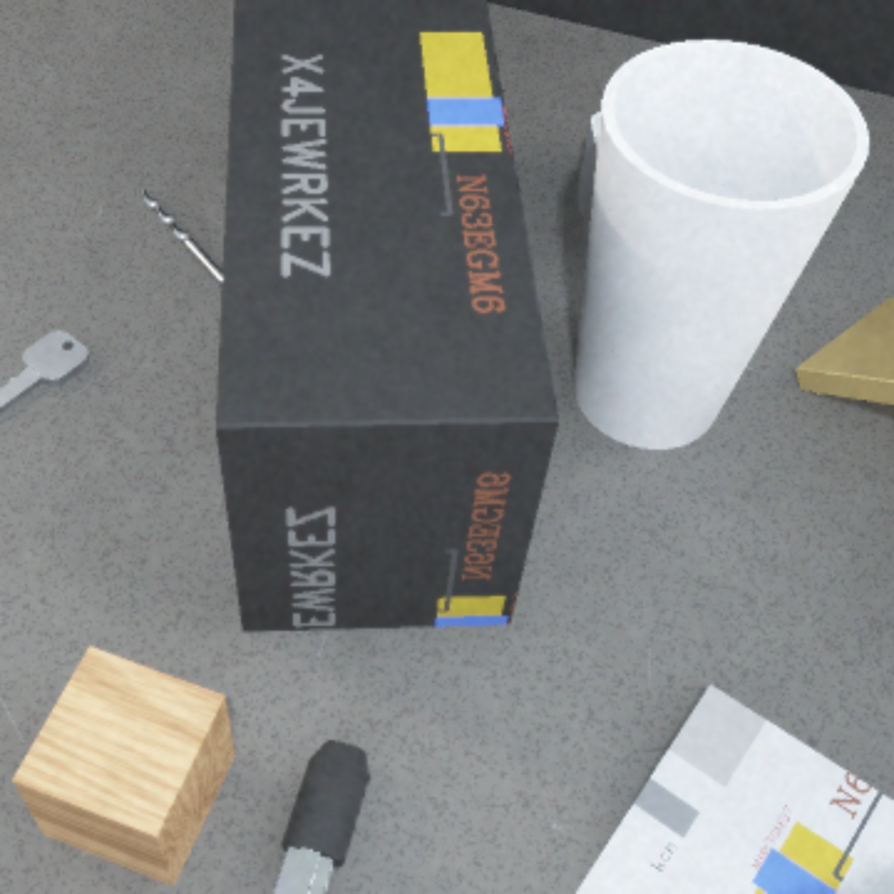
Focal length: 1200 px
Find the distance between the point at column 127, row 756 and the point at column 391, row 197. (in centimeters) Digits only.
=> 15.6
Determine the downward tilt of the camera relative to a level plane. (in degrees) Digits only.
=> 53
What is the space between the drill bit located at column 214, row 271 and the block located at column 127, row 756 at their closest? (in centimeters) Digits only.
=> 16.2
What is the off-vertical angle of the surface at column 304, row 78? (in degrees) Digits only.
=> 90
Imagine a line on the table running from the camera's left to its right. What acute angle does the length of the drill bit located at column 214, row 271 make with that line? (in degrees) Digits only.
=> 51
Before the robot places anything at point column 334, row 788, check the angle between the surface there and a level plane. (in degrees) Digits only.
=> 2
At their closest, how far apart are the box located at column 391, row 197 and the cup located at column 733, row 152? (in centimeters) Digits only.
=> 2.3
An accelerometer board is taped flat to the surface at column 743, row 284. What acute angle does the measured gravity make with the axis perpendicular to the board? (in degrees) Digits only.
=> 85
